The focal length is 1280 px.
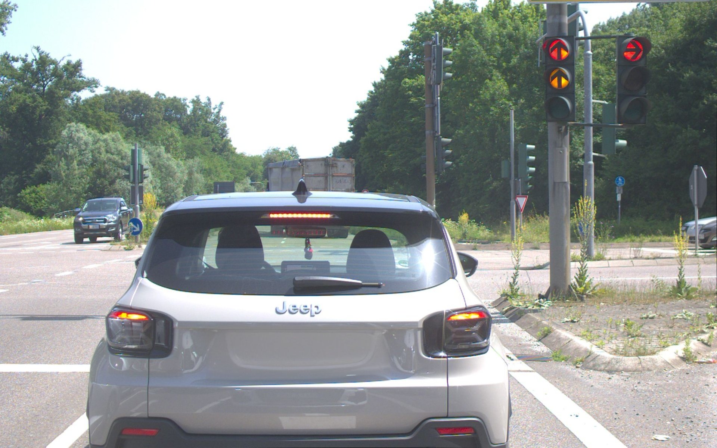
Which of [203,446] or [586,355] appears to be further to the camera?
[586,355]

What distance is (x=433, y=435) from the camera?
4962 millimetres

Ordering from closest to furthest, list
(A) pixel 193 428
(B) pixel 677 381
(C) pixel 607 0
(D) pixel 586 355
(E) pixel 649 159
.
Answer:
(A) pixel 193 428, (B) pixel 677 381, (D) pixel 586 355, (C) pixel 607 0, (E) pixel 649 159

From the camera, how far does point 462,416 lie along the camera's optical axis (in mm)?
4940

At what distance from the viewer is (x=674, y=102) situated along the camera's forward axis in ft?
185

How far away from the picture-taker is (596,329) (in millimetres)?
13557

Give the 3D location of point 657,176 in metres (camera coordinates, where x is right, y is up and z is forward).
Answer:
(13.71, 1.94, 58.28)

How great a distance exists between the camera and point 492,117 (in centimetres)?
6819

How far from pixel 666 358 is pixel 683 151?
1832 inches

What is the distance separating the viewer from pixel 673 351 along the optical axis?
11668mm

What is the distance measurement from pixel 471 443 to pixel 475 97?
6776 centimetres

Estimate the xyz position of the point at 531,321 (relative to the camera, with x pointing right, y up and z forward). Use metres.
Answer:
(2.14, -1.23, 15.61)

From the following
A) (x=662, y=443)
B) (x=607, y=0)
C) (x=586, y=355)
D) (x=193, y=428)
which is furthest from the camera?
(x=607, y=0)

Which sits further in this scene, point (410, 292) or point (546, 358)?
point (546, 358)

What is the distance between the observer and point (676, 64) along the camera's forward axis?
57.1 m

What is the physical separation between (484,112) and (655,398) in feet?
194

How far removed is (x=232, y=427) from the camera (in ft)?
16.1

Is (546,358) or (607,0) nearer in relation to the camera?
(546,358)

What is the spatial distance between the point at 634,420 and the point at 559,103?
184ft

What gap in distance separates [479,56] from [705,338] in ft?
190

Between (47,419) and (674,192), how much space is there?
5192 cm

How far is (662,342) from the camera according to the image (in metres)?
12.1

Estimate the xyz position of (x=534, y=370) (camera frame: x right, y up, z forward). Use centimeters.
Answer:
(160, -135, 1149)
